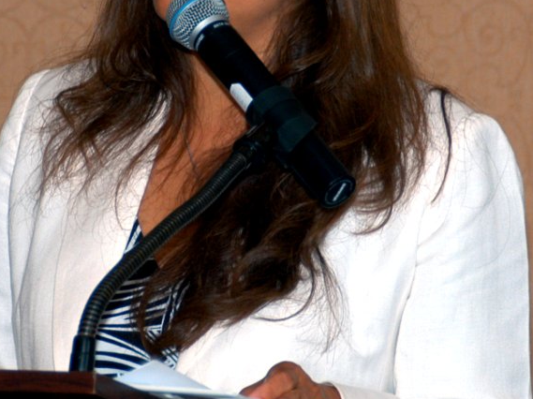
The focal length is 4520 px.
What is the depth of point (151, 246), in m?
3.486
